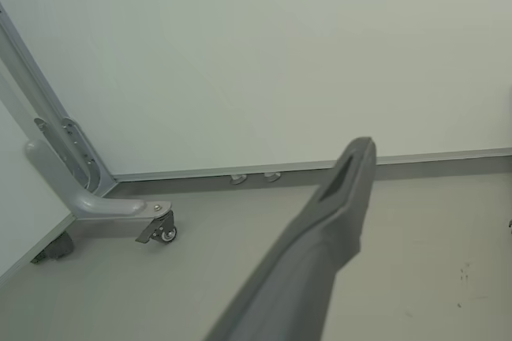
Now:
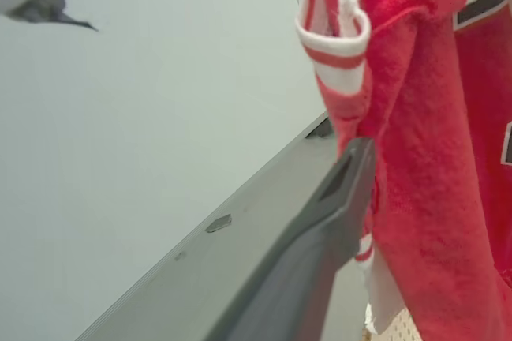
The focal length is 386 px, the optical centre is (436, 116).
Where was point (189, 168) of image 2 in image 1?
out of view
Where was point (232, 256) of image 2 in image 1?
out of view
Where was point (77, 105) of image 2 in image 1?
out of view
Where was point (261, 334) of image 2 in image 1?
on the gripper
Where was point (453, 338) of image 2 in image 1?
out of view
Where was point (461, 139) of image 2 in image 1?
out of view
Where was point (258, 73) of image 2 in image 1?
out of view
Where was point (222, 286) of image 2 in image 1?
out of view
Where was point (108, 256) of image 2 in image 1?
out of view
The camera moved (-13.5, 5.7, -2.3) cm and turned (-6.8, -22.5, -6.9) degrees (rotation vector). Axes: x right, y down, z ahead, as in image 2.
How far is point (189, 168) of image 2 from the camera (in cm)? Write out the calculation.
Match in image 1: out of view, so can't triangulate
Estimated depth ≈ 73.6 cm
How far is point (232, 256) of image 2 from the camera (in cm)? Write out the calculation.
Match in image 1: out of view, so can't triangulate
Estimated depth ≈ 79.8 cm
